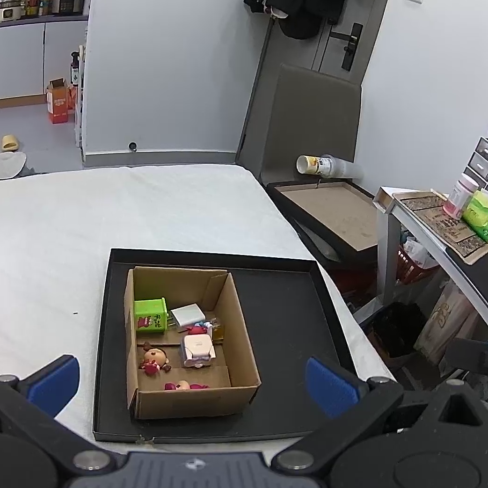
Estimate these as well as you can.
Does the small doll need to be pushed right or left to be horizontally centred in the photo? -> right
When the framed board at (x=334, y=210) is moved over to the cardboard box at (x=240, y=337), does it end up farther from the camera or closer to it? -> closer
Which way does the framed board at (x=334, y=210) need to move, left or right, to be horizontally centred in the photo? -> left
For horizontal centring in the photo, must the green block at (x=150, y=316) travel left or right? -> right
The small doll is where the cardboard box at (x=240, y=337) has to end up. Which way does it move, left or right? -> left
